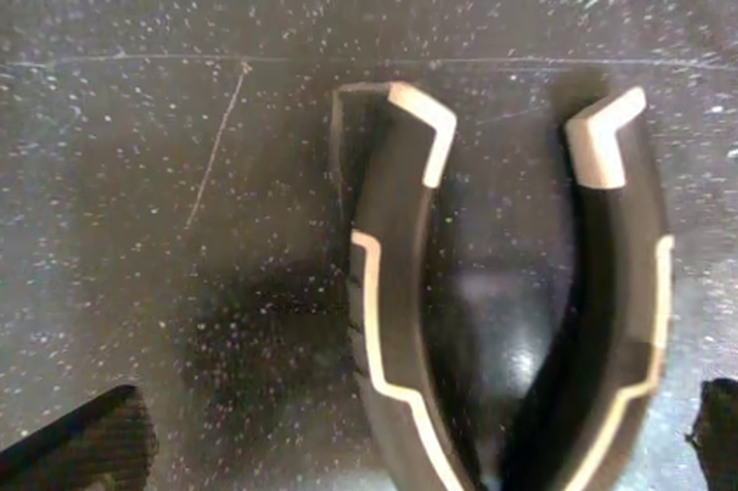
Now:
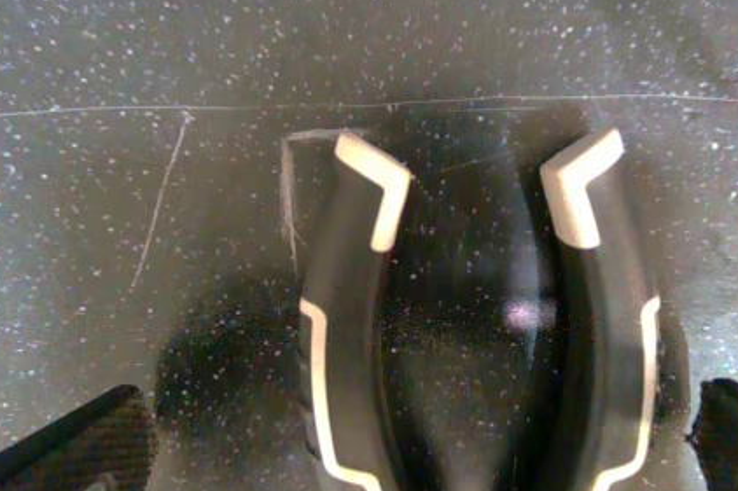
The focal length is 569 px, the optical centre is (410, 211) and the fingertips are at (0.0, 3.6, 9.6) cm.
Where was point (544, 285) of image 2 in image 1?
[566, 231]
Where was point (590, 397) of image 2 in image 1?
[611, 317]
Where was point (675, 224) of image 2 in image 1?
[682, 178]
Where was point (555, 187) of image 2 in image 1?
[582, 136]
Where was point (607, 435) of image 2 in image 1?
[625, 354]
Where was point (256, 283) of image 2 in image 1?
[304, 224]
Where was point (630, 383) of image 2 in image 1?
[646, 303]
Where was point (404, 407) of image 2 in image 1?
[436, 342]
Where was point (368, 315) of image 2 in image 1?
[416, 245]
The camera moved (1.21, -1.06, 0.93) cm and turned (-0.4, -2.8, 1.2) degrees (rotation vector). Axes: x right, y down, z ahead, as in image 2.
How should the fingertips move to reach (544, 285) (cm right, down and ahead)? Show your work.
Match in image 1: (566, 231)
Lens distortion: small
With the camera's turn undone = (566, 231) rotated by (0.4, 2.8, -1.2) degrees = (597, 224)
Disparity in y = 224 - 285 = -61 px
Pixels from centre = 224 - 211 = 13 px
Depth = (focal length * move down - pixels from centre * move ahead) / disparity = (569 * (-1.06) - 13 * 0.93) / (-61) = (-603.14 - 12.09) / (-61) = -615.23 / (-61) = 10.1 cm
Right of the camera = (x - centre x) * depth / focal length = (544 - 410) * 10.1 / 569 = 2.4 cm
Down from the camera = (y - centre y) * depth / focal length = (285 - 211) * 10.1 / 569 = 1.3 cm
From the fingertips = (right, down, depth) - fingertips = (2.4, 1.3, 10.1) - (0.0, 3.6, 9.6) = (2.4, -2.3, 0.5) cm
Between the fingers? no
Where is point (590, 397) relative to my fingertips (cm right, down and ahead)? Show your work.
Match in image 1: (611, 317)
Lens distortion: small
With the camera's turn undone = (611, 317) rotated by (0.4, 2.8, -1.2) degrees = (645, 310)
Disparity in y = 310 - 397 = -87 px
Pixels from centre = 310 - 211 = 99 px
Depth = (focal length * move down - pixels from centre * move ahead) / disparity = (569 * (-1.06) - 99 * 0.93) / (-87) = (-603.14 - 92.07) / (-87) = -695.21 / (-87) = 8.0 cm
Right of the camera = (x - centre x) * depth / focal length = (590 - 410) * 8.0 / 569 = 2.5 cm
Down from the camera = (y - centre y) * depth / focal length = (397 - 211) * 8.0 / 569 = 2.6 cm
From the fingertips = (right, down, depth) - fingertips = (2.5, 2.6, 8.0) - (0.0, 3.6, 9.6) = (2.5, -1.0, -1.6) cm
Between the fingers? maybe
